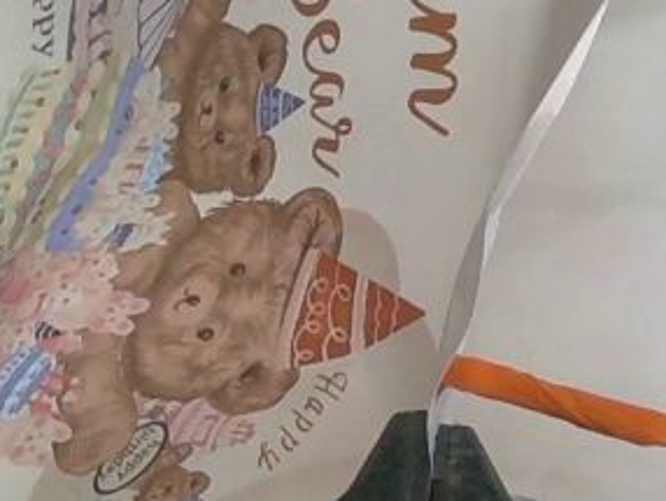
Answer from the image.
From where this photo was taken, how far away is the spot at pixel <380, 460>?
118 mm
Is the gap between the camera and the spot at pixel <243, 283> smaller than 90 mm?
nope
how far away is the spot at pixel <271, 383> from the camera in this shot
181 mm
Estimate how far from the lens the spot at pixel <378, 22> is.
180 mm
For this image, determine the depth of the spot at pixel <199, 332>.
201 mm
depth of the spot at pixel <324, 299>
176 mm
